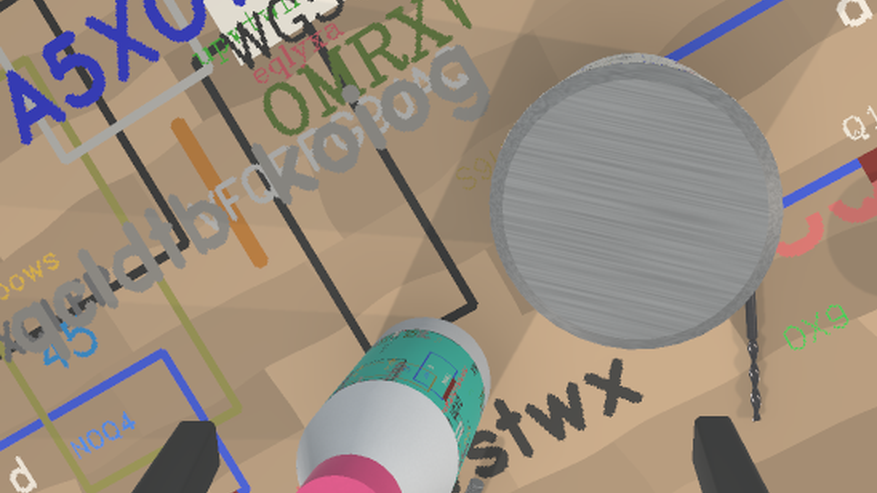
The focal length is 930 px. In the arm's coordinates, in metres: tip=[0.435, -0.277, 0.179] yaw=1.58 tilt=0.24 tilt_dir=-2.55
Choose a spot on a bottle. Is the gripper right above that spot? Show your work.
Bottle: at (391, 436)
Where the gripper would land: (549, 226)
Gap right in the picture ≈ -0.038 m
Gap up in the picture ≈ -0.045 m
Picture right, in the arm's axes = (cos(yaw), sin(yaw)) = (cos(1.58), sin(1.58)) = (-0.009, 1.000)
Picture up, in the arm's axes = (-sin(yaw), cos(yaw)) = (-1.000, -0.009)
Move = gap right × picture right + gap up × picture up = -0.038 × (-0.009, 1.000) + (-0.045) × (-1.000, -0.009) = (0.045, -0.038) m
Goal = tip + move = (0.435, -0.277) + (0.045, -0.038) = (0.480, -0.315) m
Length of the move = √(0.045² + (-0.038)²) = 0.059 m
Lined up (within 0.02 m)? 0.059 ≥ 0.02, so no
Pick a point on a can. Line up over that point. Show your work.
Can: at (636, 204)
Where the gripper would land: (549, 226)
Gap right in the picture ≈ 0.032 m
Gap up in the picture ≈ 0.030 m
Picture right, in the arm's axes = (cos(yaw), sin(yaw)) = (cos(1.58), sin(1.58)) = (-0.009, 1.000)
Picture up, in the arm's axes = (-sin(yaw), cos(yaw)) = (-1.000, -0.009)
Move = gap right × picture right + gap up × picture up = 0.032 × (-0.009, 1.000) + 0.030 × (-1.000, -0.009) = (-0.030, 0.032) m
Goal = tip + move = (0.435, -0.277) + (-0.030, 0.032) = (0.405, -0.245) m
Length of the move = √((-0.030)² + 0.032²) = 0.044 m
Lined up before moving (within 0.02 m)? 0.044 ≥ 0.02, so no
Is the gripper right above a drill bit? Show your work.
Drill bit: at (752, 354)
Where the gripper would land: (549, 226)
Gap right in the picture ≈ 0.075 m
Gap up in the picture ≈ -0.046 m
Picture right, in the arm's axes = (cos(yaw), sin(yaw)) = (cos(1.58), sin(1.58)) = (-0.009, 1.000)
Picture up, in the arm's axes = (-sin(yaw), cos(yaw)) = (-1.000, -0.009)
Move = gap right × picture right + gap up × picture up = 0.075 × (-0.009, 1.000) + (-0.046) × (-1.000, -0.009) = (0.045, 0.075) m
Goal = tip + move = (0.435, -0.277) + (0.045, 0.075) = (0.480, -0.202) m
Length of the move = √(0.045² + 0.075²) = 0.087 m
Lined up (within 0.02 m)? 0.087 ≥ 0.02, so no
